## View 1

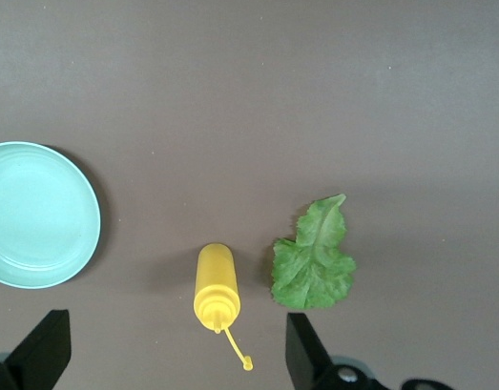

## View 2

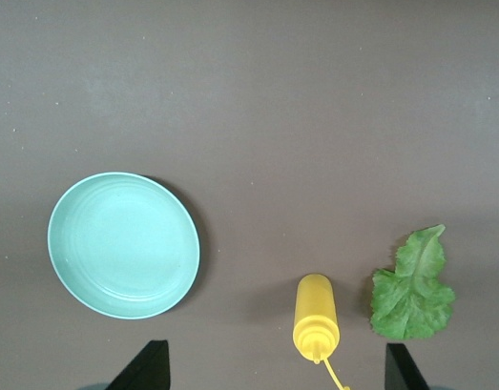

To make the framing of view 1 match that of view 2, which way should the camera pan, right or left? left
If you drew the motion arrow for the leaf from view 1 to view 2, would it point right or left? right
